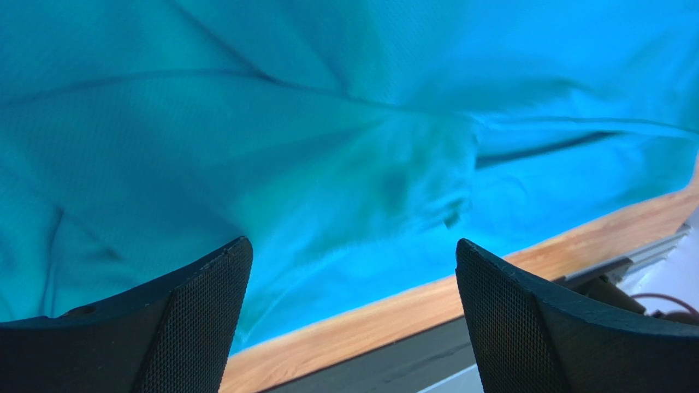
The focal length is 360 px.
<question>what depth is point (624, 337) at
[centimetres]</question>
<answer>About 5.5 centimetres.</answer>
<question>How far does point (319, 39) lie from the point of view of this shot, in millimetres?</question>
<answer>About 134 millimetres.</answer>
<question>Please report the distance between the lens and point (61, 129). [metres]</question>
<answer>About 0.112 metres.</answer>
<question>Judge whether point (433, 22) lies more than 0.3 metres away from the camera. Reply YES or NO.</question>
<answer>NO.</answer>
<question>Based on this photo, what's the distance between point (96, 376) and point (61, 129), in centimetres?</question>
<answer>About 8.9 centimetres.</answer>
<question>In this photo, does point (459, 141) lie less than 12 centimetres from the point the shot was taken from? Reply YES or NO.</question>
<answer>NO.</answer>
